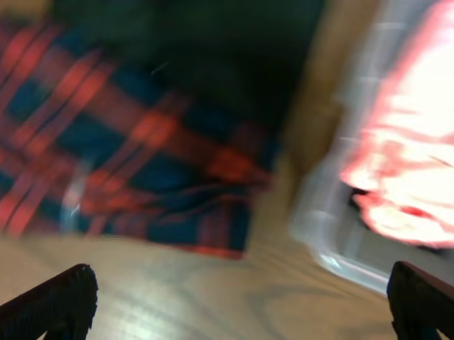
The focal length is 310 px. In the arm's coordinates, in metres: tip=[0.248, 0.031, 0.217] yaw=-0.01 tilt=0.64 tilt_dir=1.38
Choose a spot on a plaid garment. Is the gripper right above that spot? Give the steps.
Plaid garment: pixel (92, 151)
Spot straight below the gripper: (205, 241)
Error right in the picture ≈ -0.107 m
Error up in the picture ≈ 0.082 m
Picture right, in the arm's axes = (cos(yaw), sin(yaw)) = (cos(-0.01), sin(-0.01)) = (1.000, -0.010)
Picture up, in the arm's axes = (-sin(yaw), cos(yaw)) = (0.010, 1.000)
Move = error right × picture right + error up × picture up = -0.107 × (1.000, -0.010) + 0.082 × (0.010, 1.000) = (-0.106, 0.083) m
Target = tip + move = (0.248, 0.031) + (-0.106, 0.083) = (0.142, 0.114) m
Length of the move = √((-0.106)² + 0.083²) = 0.135 m
Lined up (within 0.02 m)? 0.135 ≥ 0.02, so no
